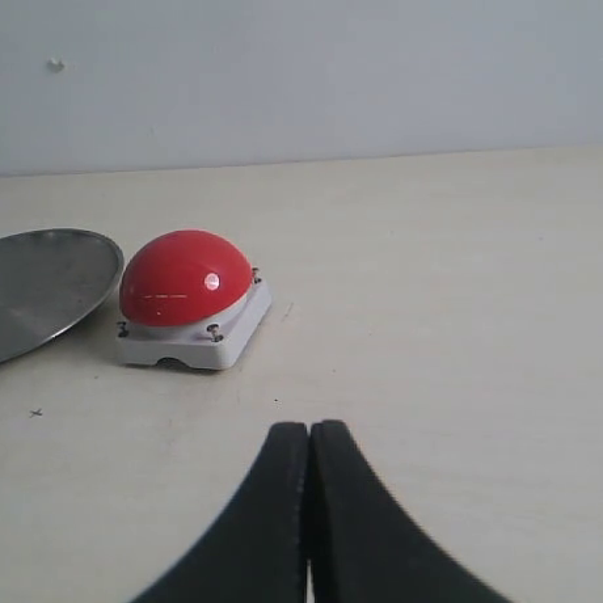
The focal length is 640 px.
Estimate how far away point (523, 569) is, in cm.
27.9
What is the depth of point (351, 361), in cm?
41.4
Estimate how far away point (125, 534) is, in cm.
32.7
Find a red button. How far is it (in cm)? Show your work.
Position in the image: (189, 274)
Opposite edges: (122, 278), (252, 278)
Apparent size = 252 - 122 = 130 px
True size ~ 8.5 cm
Depth = focal length * true size / apparent size = 640 * 8.5 / 130 = 41.8 cm
